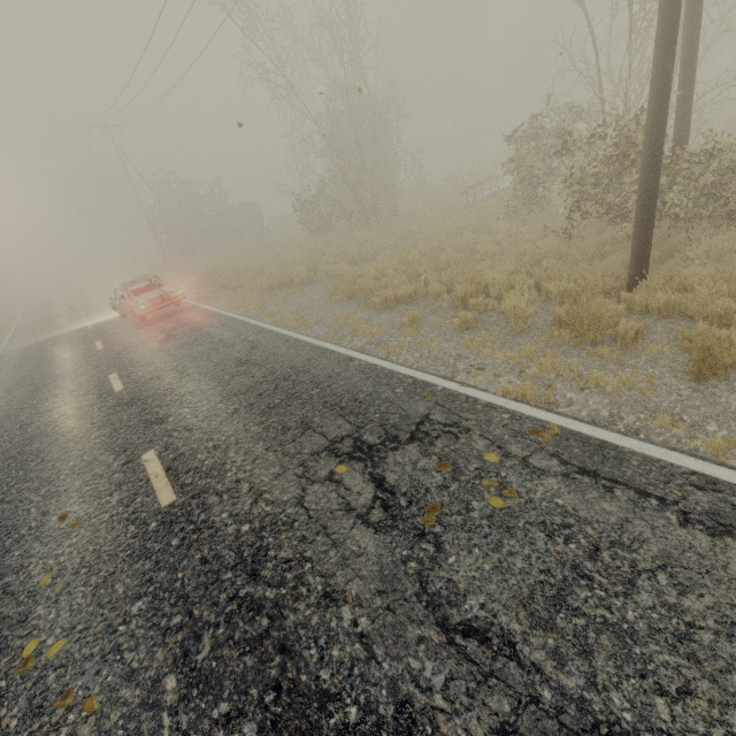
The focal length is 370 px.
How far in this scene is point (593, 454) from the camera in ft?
11.5

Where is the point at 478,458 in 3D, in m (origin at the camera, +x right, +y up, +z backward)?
(1.14, -0.93, -3.78)

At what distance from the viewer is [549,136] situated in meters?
12.6

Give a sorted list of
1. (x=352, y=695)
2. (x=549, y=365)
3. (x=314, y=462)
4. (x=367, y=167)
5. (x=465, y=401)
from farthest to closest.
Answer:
(x=367, y=167) → (x=549, y=365) → (x=465, y=401) → (x=314, y=462) → (x=352, y=695)

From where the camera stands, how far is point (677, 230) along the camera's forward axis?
25.5 feet

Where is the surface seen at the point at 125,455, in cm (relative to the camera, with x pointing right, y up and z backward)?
(-363, -132, -551)

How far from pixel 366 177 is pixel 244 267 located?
7901 mm

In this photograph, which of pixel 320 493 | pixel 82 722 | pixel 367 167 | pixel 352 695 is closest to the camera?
pixel 352 695

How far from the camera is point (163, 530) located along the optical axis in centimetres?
393

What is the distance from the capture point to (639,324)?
5078 mm

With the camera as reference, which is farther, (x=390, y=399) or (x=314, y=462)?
(x=390, y=399)

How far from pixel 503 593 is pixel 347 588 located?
3.78 ft

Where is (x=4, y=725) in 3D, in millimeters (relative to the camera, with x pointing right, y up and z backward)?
(-2633, -2583, -2662)

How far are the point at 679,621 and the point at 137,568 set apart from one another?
4359 millimetres

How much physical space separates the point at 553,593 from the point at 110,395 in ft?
28.7

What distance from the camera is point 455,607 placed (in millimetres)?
2566

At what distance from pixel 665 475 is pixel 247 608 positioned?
3638 millimetres

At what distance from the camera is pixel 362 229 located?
21312mm

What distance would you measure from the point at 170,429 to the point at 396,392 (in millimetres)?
3657

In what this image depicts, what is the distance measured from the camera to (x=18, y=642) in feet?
10.6

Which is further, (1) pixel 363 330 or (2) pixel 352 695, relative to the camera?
(1) pixel 363 330

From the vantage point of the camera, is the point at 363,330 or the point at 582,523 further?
the point at 363,330

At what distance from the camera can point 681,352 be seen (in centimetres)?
477
